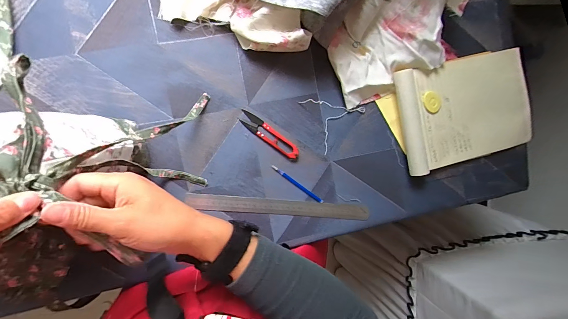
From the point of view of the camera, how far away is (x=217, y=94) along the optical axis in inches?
19.31

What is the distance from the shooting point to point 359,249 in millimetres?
1121

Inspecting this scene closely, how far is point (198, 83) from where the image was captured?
1.594ft

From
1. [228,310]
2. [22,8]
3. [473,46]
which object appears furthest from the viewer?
[473,46]

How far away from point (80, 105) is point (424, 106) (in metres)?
0.578

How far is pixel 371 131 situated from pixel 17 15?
1.938ft

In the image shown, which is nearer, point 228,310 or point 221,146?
point 228,310

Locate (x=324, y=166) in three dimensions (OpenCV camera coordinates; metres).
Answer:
(0.073, 0.013, 0.524)

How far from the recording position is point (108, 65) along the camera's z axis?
0.462m

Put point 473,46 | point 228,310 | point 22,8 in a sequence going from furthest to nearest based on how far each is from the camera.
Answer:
point 473,46, point 22,8, point 228,310

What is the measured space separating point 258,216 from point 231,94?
0.712 feet

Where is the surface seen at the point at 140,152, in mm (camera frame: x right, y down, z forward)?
(-214, -11, 434)

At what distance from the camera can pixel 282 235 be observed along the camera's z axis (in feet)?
1.700

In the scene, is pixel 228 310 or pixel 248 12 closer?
pixel 228 310

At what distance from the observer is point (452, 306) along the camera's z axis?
2.251ft

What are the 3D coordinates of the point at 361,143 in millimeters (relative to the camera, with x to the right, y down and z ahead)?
(140, -29, 528)

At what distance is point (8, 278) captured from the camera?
285 mm

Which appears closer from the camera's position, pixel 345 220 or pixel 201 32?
pixel 201 32

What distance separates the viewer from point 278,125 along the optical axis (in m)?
0.506

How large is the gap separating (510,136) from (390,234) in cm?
48.8

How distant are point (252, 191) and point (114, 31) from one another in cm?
33.7

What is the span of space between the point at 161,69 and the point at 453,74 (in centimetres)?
51.6

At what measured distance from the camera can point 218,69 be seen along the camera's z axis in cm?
48.9
